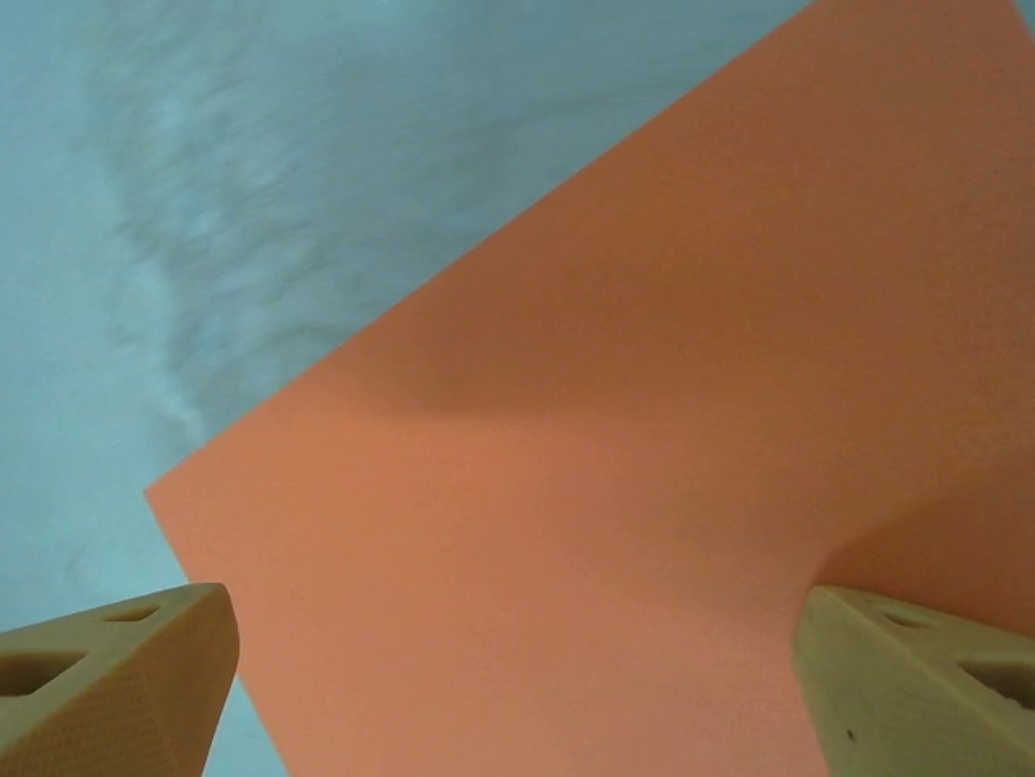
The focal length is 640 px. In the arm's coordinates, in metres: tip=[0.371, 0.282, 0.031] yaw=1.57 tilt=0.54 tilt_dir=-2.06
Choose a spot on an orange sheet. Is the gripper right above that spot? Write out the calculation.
Orange sheet: pixel (523, 538)
Going straight down, the gripper lands at: (571, 559)
Error right in the picture ≈ -0.010 m
Error up in the picture ≈ 0.001 m
Picture right, in the arm's axes = (cos(yaw), sin(yaw)) = (cos(1.57), sin(1.57)) = (0.001, 1.000)
Picture up, in the arm's axes = (-sin(yaw), cos(yaw)) = (-1.000, 0.001)
Move = error right × picture right + error up × picture up = -0.010 × (0.001, 1.000) + 0.001 × (-1.000, 0.001) = (-0.001, -0.010) m
Goal = tip + move = (0.371, 0.282) + (-0.001, -0.010) = (0.370, 0.272) m
Distance to move = √((-0.001)² + (-0.010)²) = 0.010 m
Lined up (within 0.02 m)? 0.010 < 0.02, so yes
